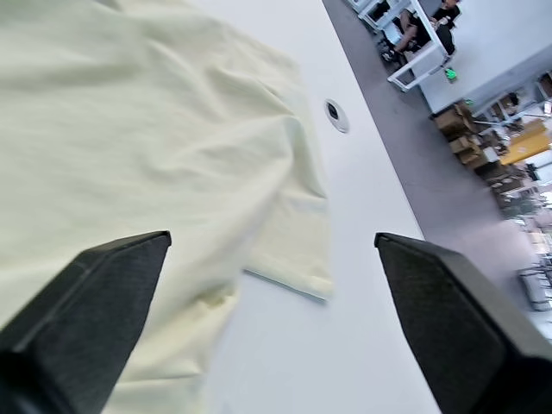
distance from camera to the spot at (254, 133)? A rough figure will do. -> 26 cm
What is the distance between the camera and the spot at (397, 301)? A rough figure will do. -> 9 cm
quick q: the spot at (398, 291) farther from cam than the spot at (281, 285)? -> no
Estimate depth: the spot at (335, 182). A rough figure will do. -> 33 cm
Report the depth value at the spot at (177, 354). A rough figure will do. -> 14 cm
